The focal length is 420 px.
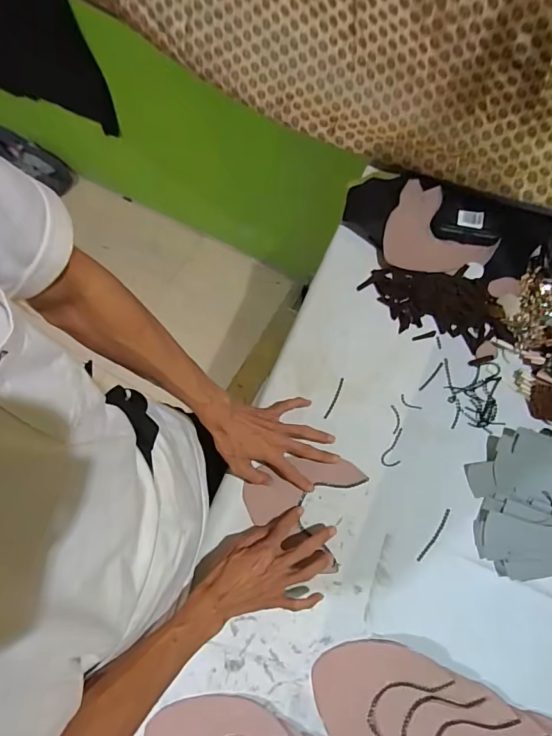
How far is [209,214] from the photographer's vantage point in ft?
6.140

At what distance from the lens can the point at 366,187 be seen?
2.506ft

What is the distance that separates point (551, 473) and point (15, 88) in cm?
190.3

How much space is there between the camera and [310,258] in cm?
186.3

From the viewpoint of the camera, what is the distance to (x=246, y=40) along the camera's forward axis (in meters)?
0.816

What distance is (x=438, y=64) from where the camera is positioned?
0.695 metres

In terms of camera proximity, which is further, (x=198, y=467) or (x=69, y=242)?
(x=198, y=467)

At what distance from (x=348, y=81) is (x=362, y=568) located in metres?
0.819

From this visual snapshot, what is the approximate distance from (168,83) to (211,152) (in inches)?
9.51

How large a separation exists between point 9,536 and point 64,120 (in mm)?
1902

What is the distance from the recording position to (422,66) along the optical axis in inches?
28.13

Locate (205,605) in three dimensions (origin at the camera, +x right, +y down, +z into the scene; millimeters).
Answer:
(-81, 279, 470)

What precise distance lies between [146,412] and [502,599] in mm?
536

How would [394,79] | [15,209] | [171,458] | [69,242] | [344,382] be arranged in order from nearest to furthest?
[15,209] < [69,242] < [171,458] < [344,382] < [394,79]

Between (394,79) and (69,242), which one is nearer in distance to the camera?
(69,242)

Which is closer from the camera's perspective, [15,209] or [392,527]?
[15,209]

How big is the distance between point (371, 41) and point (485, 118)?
0.226m

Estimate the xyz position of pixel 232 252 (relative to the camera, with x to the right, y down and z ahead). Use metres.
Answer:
(-0.159, -0.431, 1.651)

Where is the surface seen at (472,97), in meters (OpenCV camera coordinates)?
(0.322, -0.436, 0.705)

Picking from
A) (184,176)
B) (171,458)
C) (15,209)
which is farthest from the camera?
(184,176)

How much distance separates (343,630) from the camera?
21.39 inches

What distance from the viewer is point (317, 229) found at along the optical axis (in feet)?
5.761

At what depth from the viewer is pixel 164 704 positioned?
52.2 cm
